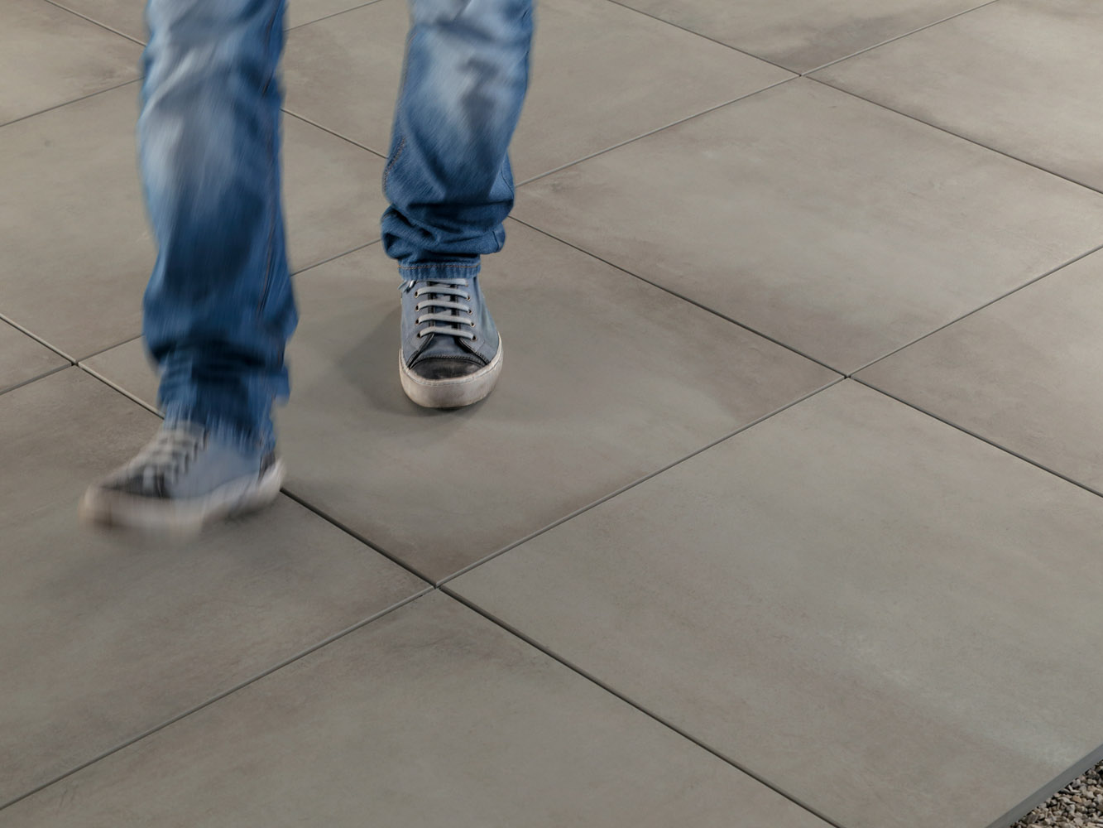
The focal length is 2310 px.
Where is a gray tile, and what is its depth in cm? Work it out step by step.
Location: (540, 413)
Edges: (98, 369), (833, 374)
Span in pixels = √((833 - 98)² + (374 - 369)²) = 735 px
Real span ≈ 86.1 cm
Depth = focal length × real span / span in pixels = 2310 × 86.1 / 735 = 270.6 cm
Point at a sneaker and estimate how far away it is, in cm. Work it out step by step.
Location: (183, 482)
Edges: (83, 499), (282, 467)
Span in pixels = √((282 - 83)² + (499 - 467)²) = 202 px
Real span ≈ 20.8 cm
Depth = focal length × real span / span in pixels = 2310 × 20.8 / 202 = 237.9 cm
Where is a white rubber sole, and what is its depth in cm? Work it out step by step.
Location: (183, 509)
Edges: (81, 517), (280, 492)
Span in pixels = √((280 - 81)² + (517 - 492)²) = 201 px
Real span ≈ 20.7 cm
Depth = focal length × real span / span in pixels = 2310 × 20.7 / 201 = 237.9 cm
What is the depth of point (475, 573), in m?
2.431
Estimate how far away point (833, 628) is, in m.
2.376
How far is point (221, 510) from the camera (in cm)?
243.9
